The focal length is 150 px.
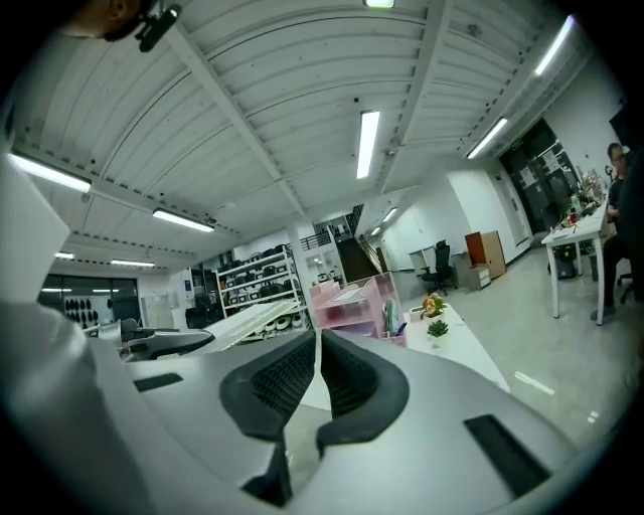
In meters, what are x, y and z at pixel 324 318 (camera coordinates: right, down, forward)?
(0.019, 0.290, 0.650)

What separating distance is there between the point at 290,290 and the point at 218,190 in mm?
2362

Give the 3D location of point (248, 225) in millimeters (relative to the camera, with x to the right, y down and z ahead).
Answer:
(-1833, -712, 3608)

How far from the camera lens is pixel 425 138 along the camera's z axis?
200.3 cm

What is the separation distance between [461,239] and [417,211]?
163.8 cm

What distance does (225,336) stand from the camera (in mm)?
156

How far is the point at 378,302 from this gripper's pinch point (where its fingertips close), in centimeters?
54.9

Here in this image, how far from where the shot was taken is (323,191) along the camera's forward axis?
317.5cm

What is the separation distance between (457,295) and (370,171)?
9.668 ft

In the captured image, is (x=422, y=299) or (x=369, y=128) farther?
(x=422, y=299)

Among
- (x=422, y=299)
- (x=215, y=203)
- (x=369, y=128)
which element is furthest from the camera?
(x=422, y=299)

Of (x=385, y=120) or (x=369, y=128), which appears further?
(x=385, y=120)

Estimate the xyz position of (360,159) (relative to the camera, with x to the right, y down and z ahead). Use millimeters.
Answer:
(548, -1281, 1830)

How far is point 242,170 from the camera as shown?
1919mm

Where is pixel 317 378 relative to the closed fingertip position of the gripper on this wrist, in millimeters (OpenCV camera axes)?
(-3, 390, 342)

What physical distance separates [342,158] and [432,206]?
262.2cm

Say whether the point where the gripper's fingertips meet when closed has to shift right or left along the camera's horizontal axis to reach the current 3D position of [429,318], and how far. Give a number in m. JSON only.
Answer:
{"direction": "right", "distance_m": 0.446}

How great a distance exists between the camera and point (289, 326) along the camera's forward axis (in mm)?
3155

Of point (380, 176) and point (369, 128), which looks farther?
point (380, 176)

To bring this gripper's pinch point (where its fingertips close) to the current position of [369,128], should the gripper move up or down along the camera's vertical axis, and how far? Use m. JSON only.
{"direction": "up", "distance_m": 1.415}

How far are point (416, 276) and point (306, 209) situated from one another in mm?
4008

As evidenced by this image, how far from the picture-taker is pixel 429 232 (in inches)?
140.98

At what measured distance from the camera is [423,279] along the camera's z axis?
2.95m

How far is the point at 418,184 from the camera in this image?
338.4 cm

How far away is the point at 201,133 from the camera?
1132 mm

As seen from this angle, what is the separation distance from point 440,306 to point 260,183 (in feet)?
9.02

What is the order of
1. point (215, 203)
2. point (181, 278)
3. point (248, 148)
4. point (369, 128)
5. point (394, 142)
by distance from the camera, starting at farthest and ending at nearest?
point (181, 278), point (215, 203), point (394, 142), point (248, 148), point (369, 128)
